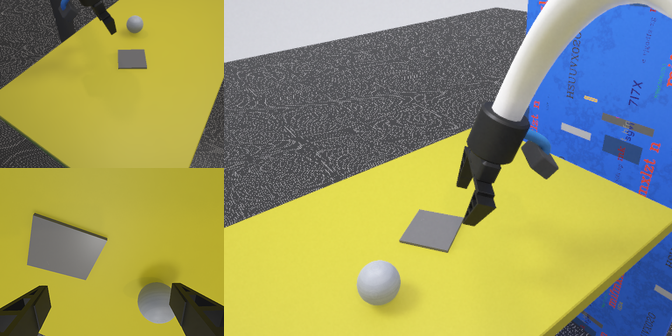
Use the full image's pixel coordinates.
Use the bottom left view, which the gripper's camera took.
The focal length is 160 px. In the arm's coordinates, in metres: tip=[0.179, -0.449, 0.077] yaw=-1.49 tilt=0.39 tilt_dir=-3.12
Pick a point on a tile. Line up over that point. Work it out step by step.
Tile: at (63, 247)
Going straight down, the gripper lands at: (111, 217)
Error right in the image ≈ -0.060 m
Error up in the image ≈ -0.040 m
Image right, in the arm's axes = (cos(yaw), sin(yaw)) = (cos(-1.49), sin(-1.49)) = (0.081, -0.997)
Image up, in the arm's axes = (-sin(yaw), cos(yaw)) = (0.997, 0.081)
Move = error right × image right + error up × image up = -0.060 × (0.081, -0.997) + (-0.040) × (0.997, 0.081) = (-0.045, 0.057) m
Goal = tip + move = (0.179, -0.449) + (-0.045, 0.057) = (0.134, -0.392) m
Length of the move = √((-0.045)² + 0.057²) = 0.073 m
Lined up already (within 0.02 m)? 0.073 ≥ 0.02, so no
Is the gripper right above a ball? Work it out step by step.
Ball: at (155, 302)
Going straight down, the gripper lands at: (111, 217)
Error right in the image ≈ 0.060 m
Error up in the image ≈ -0.104 m
Image right, in the arm's axes = (cos(yaw), sin(yaw)) = (cos(-1.49), sin(-1.49)) = (0.081, -0.997)
Image up, in the arm's axes = (-sin(yaw), cos(yaw)) = (0.997, 0.081)
Move = error right × image right + error up × image up = 0.060 × (0.081, -0.997) + (-0.104) × (0.997, 0.081) = (-0.099, -0.068) m
Goal = tip + move = (0.179, -0.449) + (-0.099, -0.068) = (0.080, -0.517) m
Length of the move = √((-0.099)² + (-0.068)²) = 0.120 m
Lined up (within 0.02 m)? 0.120 ≥ 0.02, so no
